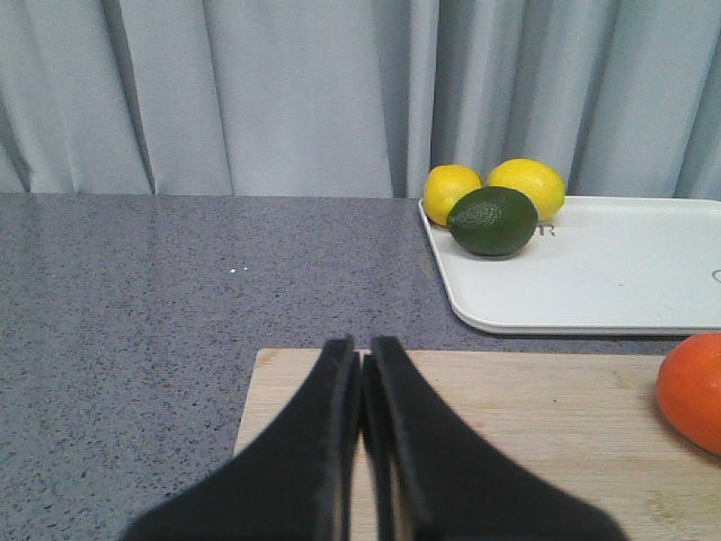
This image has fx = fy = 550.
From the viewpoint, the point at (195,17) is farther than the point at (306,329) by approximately 137 millimetres.
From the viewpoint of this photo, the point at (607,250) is 553 millimetres away.
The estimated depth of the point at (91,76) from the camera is 578 millimetres.
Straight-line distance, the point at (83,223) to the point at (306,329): 302 millimetres.
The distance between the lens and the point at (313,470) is 69 millimetres.
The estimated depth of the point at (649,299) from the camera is 472 millimetres.
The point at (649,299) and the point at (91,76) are 578 millimetres apart.
